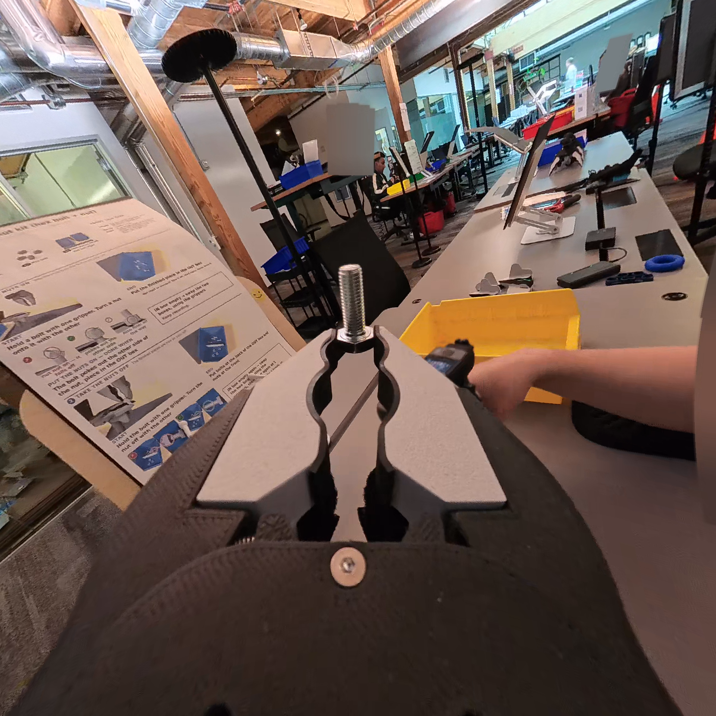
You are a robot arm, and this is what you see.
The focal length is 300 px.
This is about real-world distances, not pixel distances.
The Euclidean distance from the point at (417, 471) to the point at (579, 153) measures 247 cm.
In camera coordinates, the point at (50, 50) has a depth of 204 cm.
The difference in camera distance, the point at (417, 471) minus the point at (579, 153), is -171 cm.
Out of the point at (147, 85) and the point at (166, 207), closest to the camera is the point at (147, 85).
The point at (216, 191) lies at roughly 473 cm from the camera.
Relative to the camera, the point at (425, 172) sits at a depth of 438 cm.
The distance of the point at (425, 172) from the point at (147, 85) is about 338 cm.
